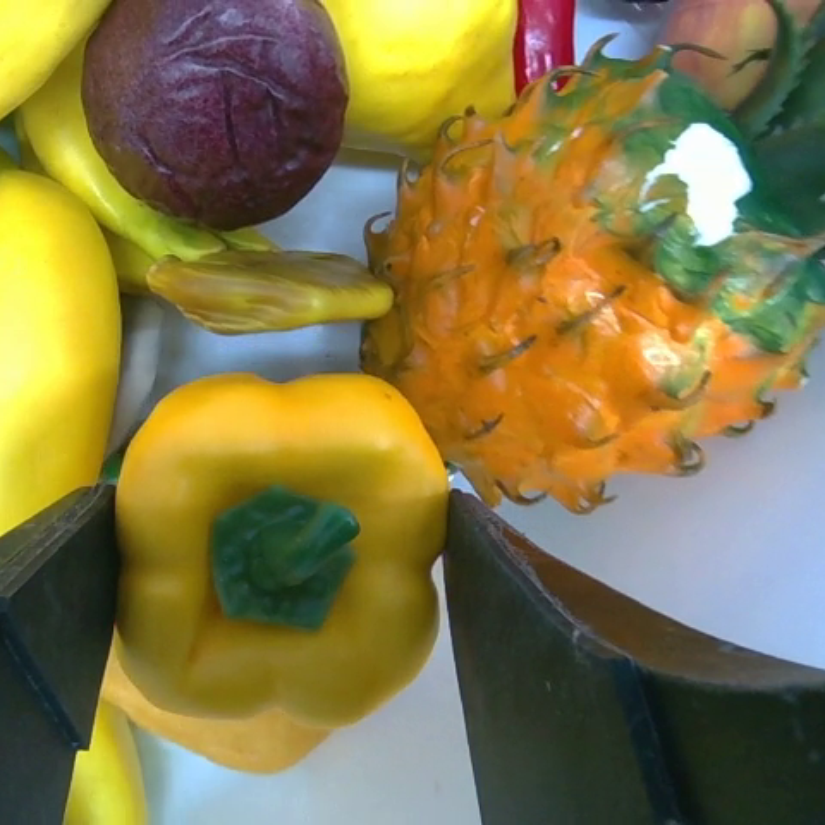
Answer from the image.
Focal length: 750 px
Operator: I'd like to know the width of the yellow bell pepper at (282, 482). Reply in plain English.
Robot: Side to side, the width of the yellow bell pepper at (282, 482) is about 0.058 meters.
Operator: Work out how far the yellow bell pepper at (282, 482) is from the camera's viewpoint. Reply in plain English.
Robot: The yellow bell pepper at (282, 482) appears at a camera distance of 0.132 meters.
Operator: what is distance between the dark purple plum at (212, 73) and the yellow bell pepper at (282, 482)
Reply in plain English.
Robot: The actual distance between the dark purple plum at (212, 73) and the yellow bell pepper at (282, 482) is close to 0.077 meters.
